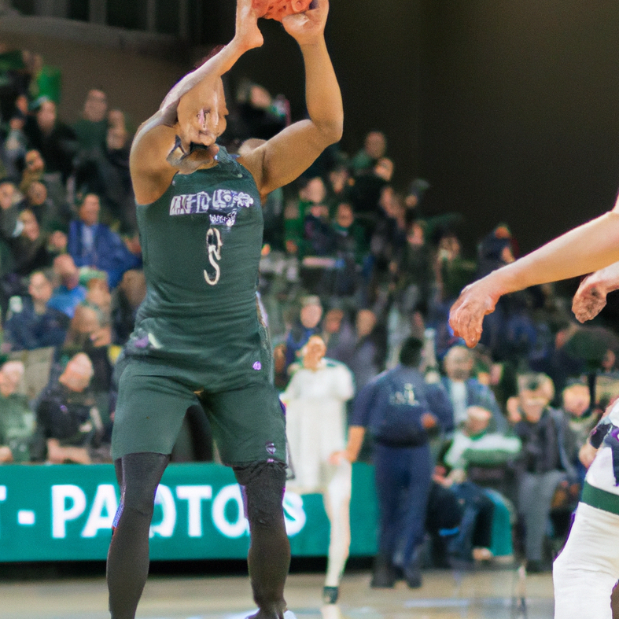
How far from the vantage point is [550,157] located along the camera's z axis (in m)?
30.1

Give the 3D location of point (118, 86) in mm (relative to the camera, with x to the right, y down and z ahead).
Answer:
(-2428, -2838, 27515)

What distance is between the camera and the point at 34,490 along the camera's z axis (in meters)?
16.4

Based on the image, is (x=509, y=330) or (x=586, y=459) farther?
(x=509, y=330)

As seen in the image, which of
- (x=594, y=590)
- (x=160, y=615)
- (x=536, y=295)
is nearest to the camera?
(x=594, y=590)

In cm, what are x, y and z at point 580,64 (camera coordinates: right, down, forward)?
(374, -338, 2975)

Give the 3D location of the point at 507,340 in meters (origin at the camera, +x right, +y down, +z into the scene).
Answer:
(1.95, 0.30, 21.28)

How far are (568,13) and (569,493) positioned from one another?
14540mm

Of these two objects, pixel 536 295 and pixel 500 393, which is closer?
pixel 500 393

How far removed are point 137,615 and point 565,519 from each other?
4.81m

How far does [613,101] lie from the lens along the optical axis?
95.7ft

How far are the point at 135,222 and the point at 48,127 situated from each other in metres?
1.36

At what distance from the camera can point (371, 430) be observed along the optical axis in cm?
1633

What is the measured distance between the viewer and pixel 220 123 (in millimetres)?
6696

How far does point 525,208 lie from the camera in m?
30.1

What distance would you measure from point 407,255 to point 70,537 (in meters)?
7.27

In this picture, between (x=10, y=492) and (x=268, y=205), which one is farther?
(x=268, y=205)

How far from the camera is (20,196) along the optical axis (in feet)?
67.7

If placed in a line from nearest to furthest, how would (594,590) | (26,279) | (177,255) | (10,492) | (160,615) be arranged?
(594,590) < (177,255) < (160,615) < (10,492) < (26,279)

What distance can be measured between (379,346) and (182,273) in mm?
12852

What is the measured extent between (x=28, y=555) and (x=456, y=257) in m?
8.25

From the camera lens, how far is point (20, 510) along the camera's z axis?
53.7ft

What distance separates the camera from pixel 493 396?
58.2ft
